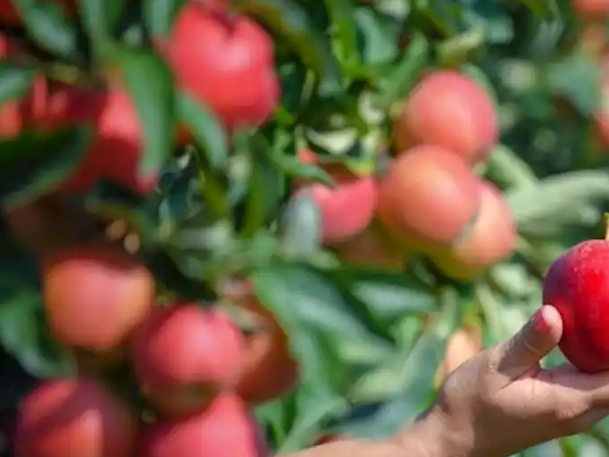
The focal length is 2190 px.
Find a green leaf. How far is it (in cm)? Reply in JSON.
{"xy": [311, 341], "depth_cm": 113.1}
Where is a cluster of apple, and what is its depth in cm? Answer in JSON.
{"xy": [147, 402], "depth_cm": 114.6}
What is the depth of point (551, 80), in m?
1.487
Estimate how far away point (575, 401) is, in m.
1.103
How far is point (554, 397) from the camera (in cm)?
110.4
